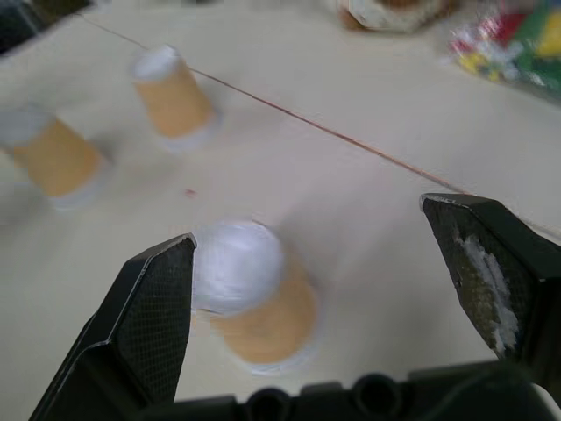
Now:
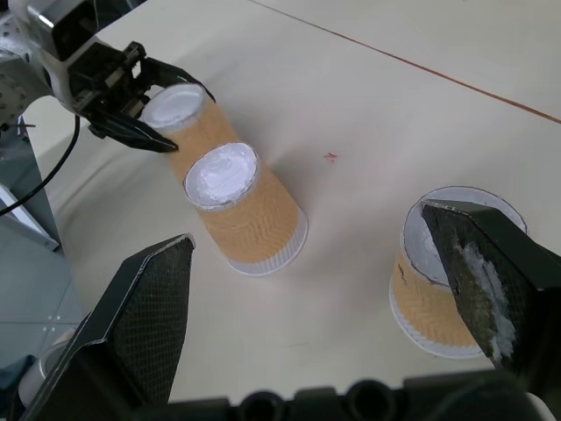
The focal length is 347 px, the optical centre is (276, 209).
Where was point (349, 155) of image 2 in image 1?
[208, 188]
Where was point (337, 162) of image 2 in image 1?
[196, 195]
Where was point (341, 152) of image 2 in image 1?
[201, 185]
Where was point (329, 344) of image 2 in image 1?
hidden
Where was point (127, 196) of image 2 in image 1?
out of view
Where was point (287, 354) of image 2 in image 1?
hidden
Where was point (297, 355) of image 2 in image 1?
hidden
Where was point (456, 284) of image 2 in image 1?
on the gripper
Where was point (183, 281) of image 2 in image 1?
on the gripper
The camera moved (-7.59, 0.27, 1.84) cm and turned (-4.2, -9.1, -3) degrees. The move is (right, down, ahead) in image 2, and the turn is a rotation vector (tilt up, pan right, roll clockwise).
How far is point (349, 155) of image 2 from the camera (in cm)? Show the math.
Same point in image 1: (208, 188)
Lens distortion: small
With the camera's turn undone = (208, 188) rotated by (4.2, 9.1, 3) degrees = (266, 161)
Disparity in x = 266 - 349 = -83 px
Pixels from centre = 266 - 276 = -10 px
Depth = (focal length * move right - pixels from centre * move ahead) / disparity = (347 * (-7.59) - (-10) * 1.84) / (-83) = (-2633.73 - (-18.4)) / (-83) = -2615.33 / (-83) = 31.5 cm
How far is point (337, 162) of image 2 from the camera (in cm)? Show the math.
Same point in image 1: (196, 195)
Lens distortion: small
With the camera's turn undone = (196, 195) rotated by (4.2, 9.1, 3) degrees = (254, 167)
Disparity in x = 254 - 337 = -83 px
Pixels from centre = 254 - 276 = -22 px
Depth = (focal length * move right - pixels from centre * move ahead) / disparity = (347 * (-7.59) - (-22) * 1.84) / (-83) = (-2633.73 - (-40.48)) / (-83) = -2593.25 / (-83) = 31.2 cm
